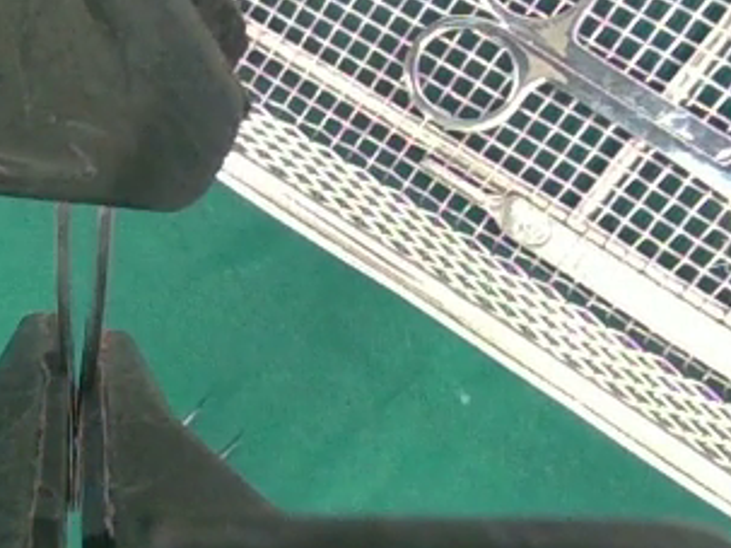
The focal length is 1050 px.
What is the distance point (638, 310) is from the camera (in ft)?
0.869

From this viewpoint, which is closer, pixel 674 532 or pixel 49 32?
pixel 674 532

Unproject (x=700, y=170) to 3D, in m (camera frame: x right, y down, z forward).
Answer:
(0.072, -0.024, 0.256)

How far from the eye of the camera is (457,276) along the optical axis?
22.5cm

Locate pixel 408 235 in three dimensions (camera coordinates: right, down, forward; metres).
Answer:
(0.008, -0.008, 0.234)

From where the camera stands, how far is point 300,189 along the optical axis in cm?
20.8

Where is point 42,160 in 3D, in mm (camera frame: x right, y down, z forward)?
(-27, -9, 84)

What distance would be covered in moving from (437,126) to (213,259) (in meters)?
0.067

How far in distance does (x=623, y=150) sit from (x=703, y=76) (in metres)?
0.023

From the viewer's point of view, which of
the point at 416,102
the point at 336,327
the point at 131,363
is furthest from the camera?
the point at 336,327

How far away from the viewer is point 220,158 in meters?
0.091

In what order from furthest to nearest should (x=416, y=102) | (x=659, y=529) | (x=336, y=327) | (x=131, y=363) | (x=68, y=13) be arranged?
1. (x=336, y=327)
2. (x=416, y=102)
3. (x=131, y=363)
4. (x=68, y=13)
5. (x=659, y=529)

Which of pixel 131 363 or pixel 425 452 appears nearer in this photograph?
pixel 131 363

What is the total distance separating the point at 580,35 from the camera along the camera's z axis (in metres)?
0.254

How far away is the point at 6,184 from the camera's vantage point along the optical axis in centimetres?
8.4

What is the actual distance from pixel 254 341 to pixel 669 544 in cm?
24.6

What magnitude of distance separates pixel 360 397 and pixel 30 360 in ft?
0.557

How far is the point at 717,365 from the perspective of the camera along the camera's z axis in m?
0.265

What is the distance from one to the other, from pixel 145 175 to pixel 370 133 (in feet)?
0.585

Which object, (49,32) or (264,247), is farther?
(264,247)

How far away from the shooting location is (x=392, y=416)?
28.2cm

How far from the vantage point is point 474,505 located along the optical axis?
285 mm

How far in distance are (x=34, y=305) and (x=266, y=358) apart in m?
0.067
